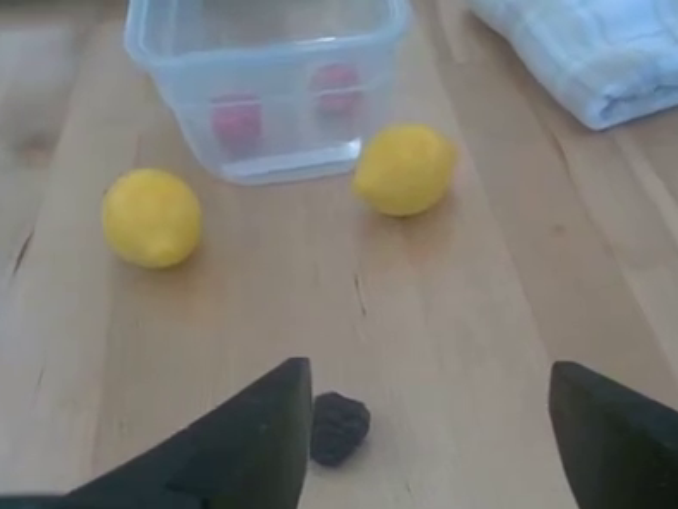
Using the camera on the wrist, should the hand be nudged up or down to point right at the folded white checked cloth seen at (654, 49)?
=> up
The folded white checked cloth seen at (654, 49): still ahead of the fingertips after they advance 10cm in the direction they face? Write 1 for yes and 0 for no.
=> 1
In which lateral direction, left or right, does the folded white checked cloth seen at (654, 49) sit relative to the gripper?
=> right
